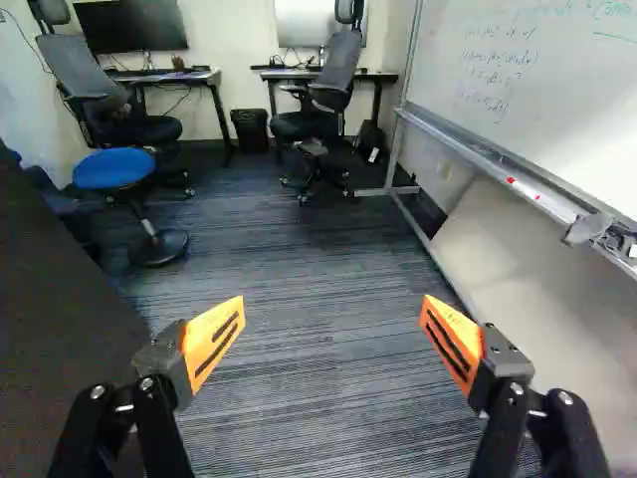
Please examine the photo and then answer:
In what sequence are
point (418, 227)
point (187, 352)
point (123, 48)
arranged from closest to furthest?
1. point (187, 352)
2. point (418, 227)
3. point (123, 48)

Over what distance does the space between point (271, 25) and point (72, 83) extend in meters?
1.640

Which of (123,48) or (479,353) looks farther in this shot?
(123,48)

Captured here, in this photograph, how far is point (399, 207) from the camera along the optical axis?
171.8cm

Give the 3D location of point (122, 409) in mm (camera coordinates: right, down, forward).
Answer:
(-88, 69, 99)

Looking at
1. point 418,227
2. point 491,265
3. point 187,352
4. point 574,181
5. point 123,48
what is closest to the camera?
point 187,352

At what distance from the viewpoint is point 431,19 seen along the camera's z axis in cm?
112.2

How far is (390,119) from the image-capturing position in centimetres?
242.2

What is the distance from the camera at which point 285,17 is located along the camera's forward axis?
2.024 metres

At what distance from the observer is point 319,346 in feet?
3.368

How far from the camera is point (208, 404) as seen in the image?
0.853 m

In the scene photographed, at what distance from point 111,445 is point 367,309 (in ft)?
3.709

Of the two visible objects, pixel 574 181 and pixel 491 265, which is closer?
pixel 574 181

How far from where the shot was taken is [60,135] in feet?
6.262

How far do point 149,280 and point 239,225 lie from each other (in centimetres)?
61.1

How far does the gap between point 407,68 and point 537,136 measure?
3.259ft

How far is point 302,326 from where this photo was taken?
3.597ft

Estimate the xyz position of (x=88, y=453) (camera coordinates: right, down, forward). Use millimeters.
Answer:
(-82, 70, 77)

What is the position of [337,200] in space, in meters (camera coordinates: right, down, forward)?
(0.083, -0.386, 1.926)

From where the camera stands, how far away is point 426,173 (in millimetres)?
1832

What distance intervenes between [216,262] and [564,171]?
1.528 metres

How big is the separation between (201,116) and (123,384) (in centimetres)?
267.3

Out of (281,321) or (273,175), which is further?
(273,175)
